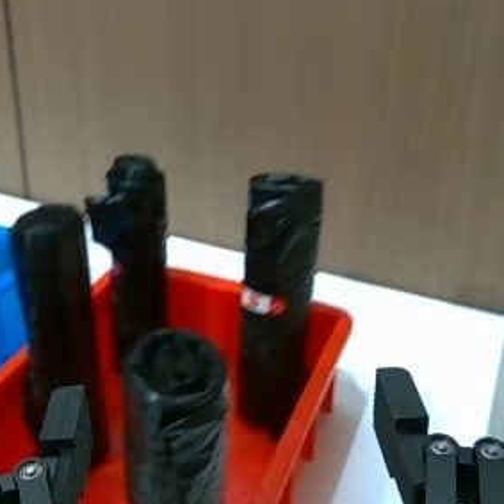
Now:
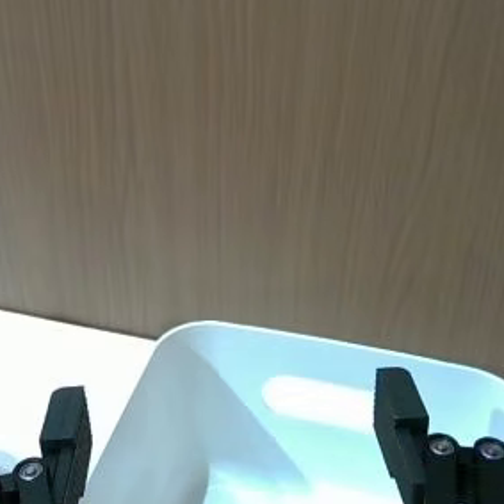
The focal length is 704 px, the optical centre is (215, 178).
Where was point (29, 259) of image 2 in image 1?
[336, 220]
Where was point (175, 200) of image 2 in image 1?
[491, 165]
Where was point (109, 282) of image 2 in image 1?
[409, 243]
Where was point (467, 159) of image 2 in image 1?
out of view
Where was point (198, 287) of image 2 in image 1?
[498, 250]
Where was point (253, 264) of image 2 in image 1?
out of view
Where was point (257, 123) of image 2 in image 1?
out of view
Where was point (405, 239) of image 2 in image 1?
out of view
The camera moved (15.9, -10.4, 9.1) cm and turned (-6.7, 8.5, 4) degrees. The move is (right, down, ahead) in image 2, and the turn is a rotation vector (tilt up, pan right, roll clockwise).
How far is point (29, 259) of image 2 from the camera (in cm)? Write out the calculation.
Match in image 1: (336, 220)
Lens distortion: small
With the camera's turn undone = (336, 220) rotated by (6.7, -8.5, -4) degrees = (230, 133)
Shift in x = 230 - 29 = 201 px
Pixels from centre = 230 - 215 = 15 px
Depth = (focal length * move right - pixels from centre * move ahead) / shift = (704 * 15.9 - 15 * 9.1) / 201 = (11193.6 - 136.5) / 201 = 11057.1 / 201 = 55.0 cm
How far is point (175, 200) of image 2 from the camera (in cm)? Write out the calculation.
Match in image 1: (491, 165)
Lens distortion: small
With the camera's turn undone = (491, 165) rotated by (6.7, -8.5, -4) degrees = (374, 69)
Shift in x = 374 - 175 = 199 px
Pixels from centre = 374 - 215 = 159 px
Depth = (focal length * move right - pixels from centre * move ahead) / shift = (704 * 15.9 - 159 * 9.1) / 199 = (11193.6 - 1446.9) / 199 = 9746.7 / 199 = 49.0 cm
